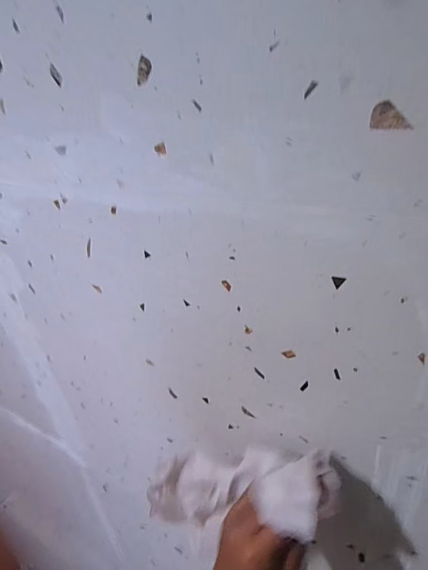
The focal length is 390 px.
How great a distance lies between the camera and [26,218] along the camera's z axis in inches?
18.70

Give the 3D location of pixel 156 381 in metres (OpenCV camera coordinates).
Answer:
(-0.074, 0.124, 0.499)

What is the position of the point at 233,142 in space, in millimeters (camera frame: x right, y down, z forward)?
(14, -102, 279)

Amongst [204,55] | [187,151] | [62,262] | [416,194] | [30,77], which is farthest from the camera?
[62,262]

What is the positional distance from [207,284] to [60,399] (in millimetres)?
500

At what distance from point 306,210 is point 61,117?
24.3cm

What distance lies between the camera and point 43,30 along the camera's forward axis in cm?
32.1

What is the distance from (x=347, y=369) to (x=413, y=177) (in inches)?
6.56

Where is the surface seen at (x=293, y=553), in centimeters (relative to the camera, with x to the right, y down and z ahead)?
(7.0, 23.6, 34.2)

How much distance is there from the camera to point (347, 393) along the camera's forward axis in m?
0.339

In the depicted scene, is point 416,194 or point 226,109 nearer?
point 416,194

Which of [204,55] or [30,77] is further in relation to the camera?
[30,77]

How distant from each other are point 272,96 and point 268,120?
0.015 metres

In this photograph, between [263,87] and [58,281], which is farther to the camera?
[58,281]

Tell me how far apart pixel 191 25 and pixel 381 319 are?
241 mm

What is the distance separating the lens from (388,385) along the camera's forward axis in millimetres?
313

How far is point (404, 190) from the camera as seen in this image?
0.770 ft

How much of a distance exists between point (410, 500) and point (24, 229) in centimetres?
51.8

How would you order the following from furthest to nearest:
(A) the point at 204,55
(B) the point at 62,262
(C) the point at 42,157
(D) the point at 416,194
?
(B) the point at 62,262, (C) the point at 42,157, (A) the point at 204,55, (D) the point at 416,194

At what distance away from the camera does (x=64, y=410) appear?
2.401 ft

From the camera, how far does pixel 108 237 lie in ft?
1.341

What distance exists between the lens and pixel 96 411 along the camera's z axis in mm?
661

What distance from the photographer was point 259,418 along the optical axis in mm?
425
